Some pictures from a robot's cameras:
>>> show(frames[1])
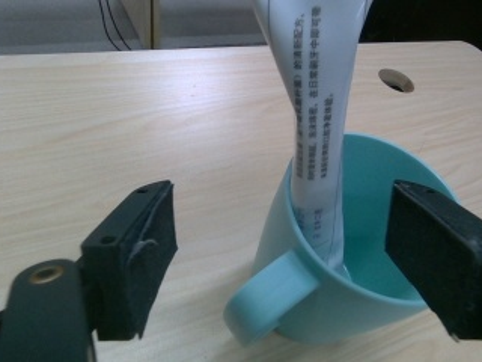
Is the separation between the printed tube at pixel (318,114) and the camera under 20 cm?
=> Yes
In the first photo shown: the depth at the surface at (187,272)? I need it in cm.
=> 20.6
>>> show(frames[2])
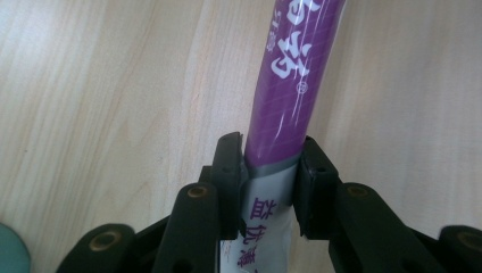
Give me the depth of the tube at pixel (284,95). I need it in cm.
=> 7.3
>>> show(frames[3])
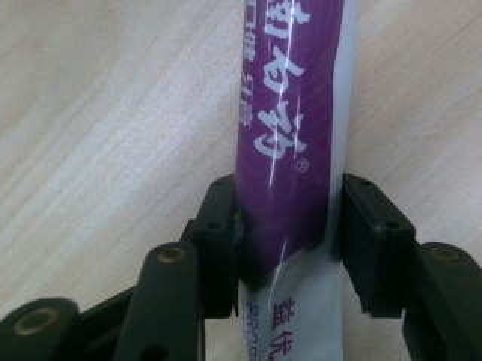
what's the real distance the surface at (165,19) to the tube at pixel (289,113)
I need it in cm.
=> 5.9
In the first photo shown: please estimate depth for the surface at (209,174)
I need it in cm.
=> 25.8
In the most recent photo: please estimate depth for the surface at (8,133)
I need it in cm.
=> 11.0
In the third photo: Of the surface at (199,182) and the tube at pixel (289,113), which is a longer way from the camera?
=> surface at (199,182)
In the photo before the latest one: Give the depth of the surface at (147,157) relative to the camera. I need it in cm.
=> 13.9
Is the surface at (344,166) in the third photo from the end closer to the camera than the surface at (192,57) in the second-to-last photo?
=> No
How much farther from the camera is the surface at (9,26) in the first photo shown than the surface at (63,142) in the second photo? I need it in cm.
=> 114.9
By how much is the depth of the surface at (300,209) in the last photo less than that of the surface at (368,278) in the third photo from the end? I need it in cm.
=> 12.1
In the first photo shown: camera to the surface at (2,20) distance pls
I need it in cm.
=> 130.5
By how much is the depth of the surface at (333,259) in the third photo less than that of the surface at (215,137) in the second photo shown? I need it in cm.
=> 5.2
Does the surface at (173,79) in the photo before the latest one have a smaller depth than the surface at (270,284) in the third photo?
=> No
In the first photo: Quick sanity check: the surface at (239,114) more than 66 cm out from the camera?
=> No
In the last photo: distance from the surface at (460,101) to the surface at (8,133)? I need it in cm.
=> 14.8
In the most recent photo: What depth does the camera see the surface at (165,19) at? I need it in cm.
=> 10.3
